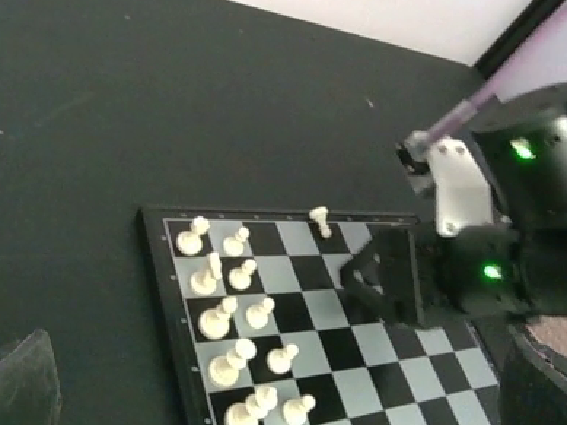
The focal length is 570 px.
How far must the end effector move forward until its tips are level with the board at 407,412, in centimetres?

21.7

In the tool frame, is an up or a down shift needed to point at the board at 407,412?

down

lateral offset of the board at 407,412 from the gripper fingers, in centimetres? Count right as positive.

8.7

